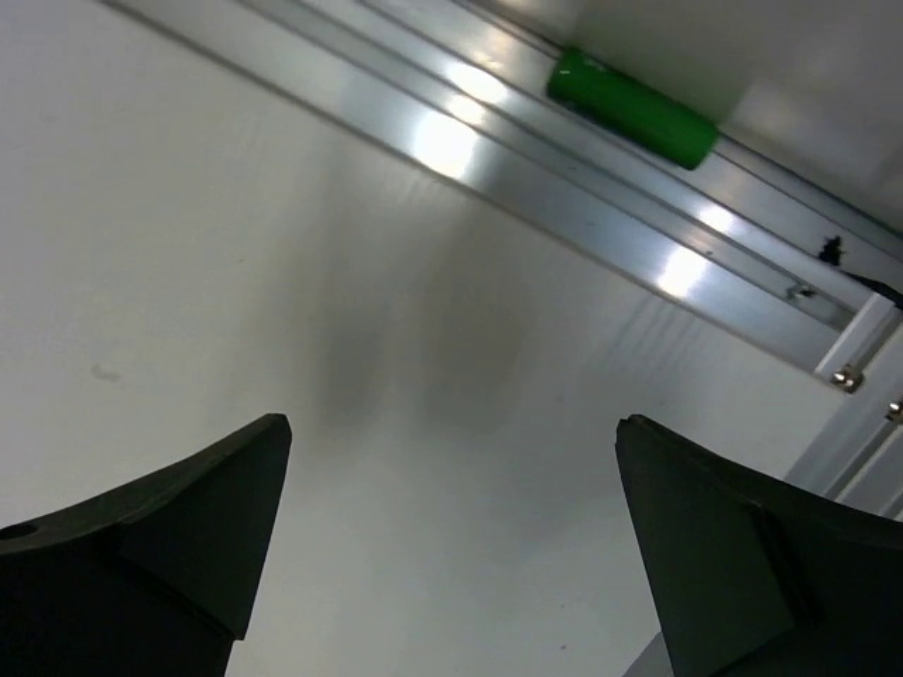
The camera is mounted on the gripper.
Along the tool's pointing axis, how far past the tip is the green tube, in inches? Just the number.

4.7

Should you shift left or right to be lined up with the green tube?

right

